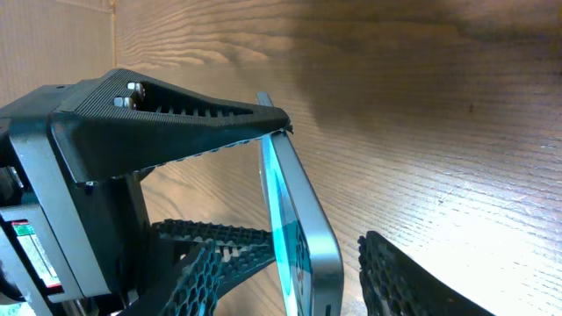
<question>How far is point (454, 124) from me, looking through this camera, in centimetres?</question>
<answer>Around 16.8 centimetres</answer>
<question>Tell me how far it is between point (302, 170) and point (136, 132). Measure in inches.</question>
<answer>Around 2.0 inches</answer>
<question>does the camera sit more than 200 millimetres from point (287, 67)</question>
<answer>Yes</answer>
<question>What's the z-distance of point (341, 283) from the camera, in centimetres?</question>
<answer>Around 6.1 centimetres</answer>
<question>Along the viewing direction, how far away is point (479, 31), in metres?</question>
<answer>Around 0.155 metres</answer>
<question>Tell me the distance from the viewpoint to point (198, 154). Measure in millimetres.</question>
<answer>Around 100 millimetres</answer>
